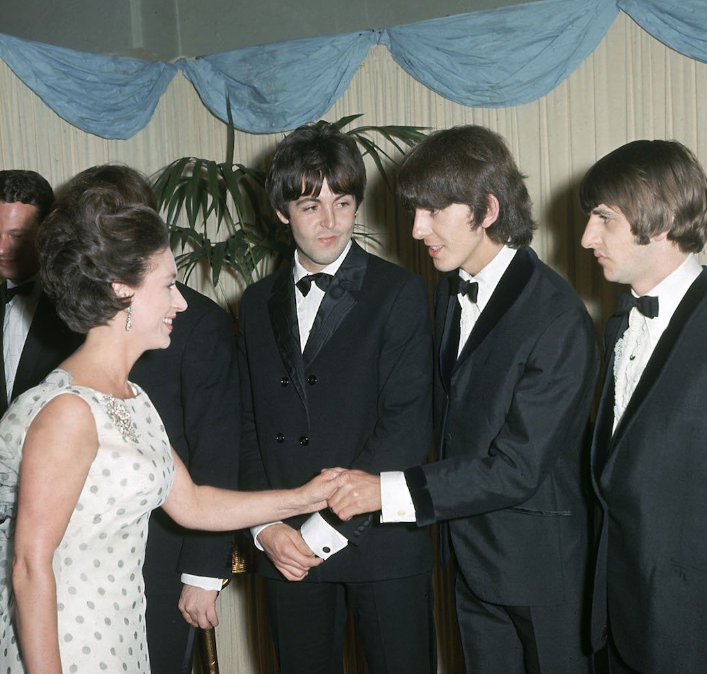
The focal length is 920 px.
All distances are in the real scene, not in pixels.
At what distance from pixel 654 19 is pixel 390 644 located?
237 cm

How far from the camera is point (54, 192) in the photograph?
12.3ft

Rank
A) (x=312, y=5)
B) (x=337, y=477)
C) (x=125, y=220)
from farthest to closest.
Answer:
(x=312, y=5), (x=337, y=477), (x=125, y=220)

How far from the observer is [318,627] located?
2.43 meters

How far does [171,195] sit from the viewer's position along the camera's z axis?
3399 millimetres

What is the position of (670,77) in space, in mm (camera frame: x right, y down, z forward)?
(1148, -937, 3376)

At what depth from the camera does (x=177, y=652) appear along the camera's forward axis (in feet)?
7.69

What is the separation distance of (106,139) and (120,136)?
0.06 metres

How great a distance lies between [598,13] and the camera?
343 cm

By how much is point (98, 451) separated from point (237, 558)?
139 centimetres

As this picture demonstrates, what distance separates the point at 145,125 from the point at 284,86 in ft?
2.12

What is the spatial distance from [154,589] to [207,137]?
2332 millimetres

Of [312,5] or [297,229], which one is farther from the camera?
[312,5]

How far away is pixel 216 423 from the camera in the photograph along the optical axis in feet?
7.78

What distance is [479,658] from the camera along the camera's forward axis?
90.0 inches

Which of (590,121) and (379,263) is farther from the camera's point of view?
(590,121)

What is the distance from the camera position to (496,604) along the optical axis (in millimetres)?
2228

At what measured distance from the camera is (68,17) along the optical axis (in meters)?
4.61

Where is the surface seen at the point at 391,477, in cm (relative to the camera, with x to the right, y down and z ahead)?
(9, 34, 220)

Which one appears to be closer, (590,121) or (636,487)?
(636,487)

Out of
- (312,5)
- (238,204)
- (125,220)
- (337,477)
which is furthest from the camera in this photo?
(312,5)

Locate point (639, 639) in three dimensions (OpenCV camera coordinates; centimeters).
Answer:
(62, 65, 197)

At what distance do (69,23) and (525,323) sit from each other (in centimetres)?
338
